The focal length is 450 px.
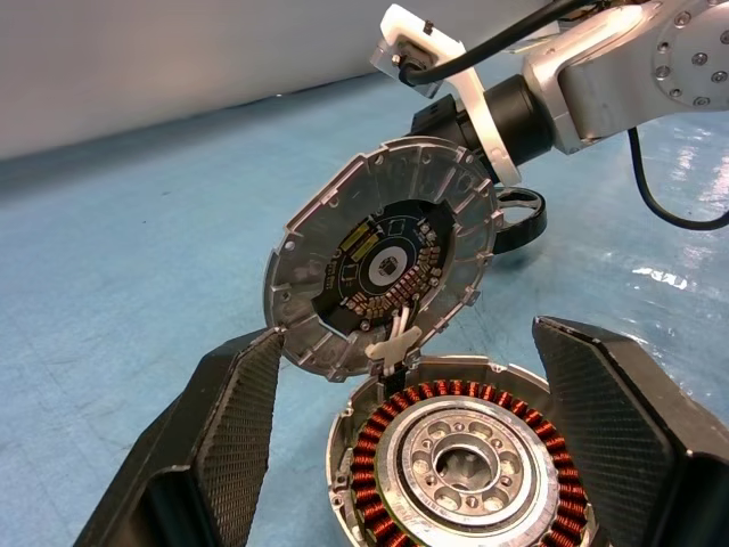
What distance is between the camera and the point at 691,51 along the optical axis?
17.4cm

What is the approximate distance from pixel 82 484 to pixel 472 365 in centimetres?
15.9

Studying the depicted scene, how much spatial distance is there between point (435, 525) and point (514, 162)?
0.165m

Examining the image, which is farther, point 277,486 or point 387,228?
point 277,486

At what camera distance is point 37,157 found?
17.42 inches

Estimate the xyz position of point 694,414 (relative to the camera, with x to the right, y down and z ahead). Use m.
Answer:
(0.048, 0.020, 0.065)

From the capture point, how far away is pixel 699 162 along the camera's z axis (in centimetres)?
43.6

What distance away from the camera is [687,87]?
181 millimetres

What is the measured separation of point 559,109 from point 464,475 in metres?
0.162

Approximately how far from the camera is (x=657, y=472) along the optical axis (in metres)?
0.064

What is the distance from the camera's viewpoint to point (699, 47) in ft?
0.567

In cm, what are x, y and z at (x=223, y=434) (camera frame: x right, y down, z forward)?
(-2.3, 2.5, 7.1)

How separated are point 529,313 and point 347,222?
153mm

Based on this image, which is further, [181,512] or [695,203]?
[695,203]

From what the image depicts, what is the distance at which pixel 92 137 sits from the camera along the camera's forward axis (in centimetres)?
48.6

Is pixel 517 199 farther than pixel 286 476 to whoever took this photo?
Yes

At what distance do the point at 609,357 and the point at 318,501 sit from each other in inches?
5.08

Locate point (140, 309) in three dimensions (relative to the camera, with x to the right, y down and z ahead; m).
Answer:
(-0.130, 0.018, 0.256)

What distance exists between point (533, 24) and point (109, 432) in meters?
0.250

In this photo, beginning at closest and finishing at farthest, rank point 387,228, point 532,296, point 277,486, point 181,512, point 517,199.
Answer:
point 181,512, point 387,228, point 277,486, point 532,296, point 517,199

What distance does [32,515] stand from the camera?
162mm

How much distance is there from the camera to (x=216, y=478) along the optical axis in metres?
0.068

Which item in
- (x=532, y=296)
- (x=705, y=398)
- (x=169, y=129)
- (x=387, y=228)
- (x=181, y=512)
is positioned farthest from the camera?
(x=169, y=129)
